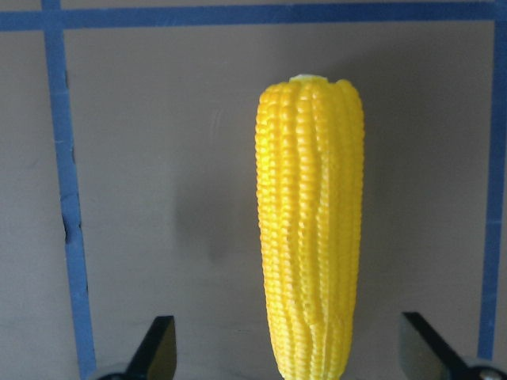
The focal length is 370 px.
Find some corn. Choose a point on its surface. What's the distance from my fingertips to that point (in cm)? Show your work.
Where the fingertips would meet: pixel (283, 322), depth ≈ 16.0 cm
Corn: pixel (309, 130), depth ≈ 16.2 cm
Forward = object depth − fingertip depth = 16.2 − 16.0 = 0.2 cm
Right of the fingertips ≈ 1.1 cm
Down from the fingertips ≈ -8.5 cm
Total distance = √(forward² + right² + down²) = √(0.2² + 1.1² + (-8.5)²) = 8.6 cm
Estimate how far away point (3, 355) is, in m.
0.211
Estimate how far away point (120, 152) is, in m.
0.197
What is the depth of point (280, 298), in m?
0.177
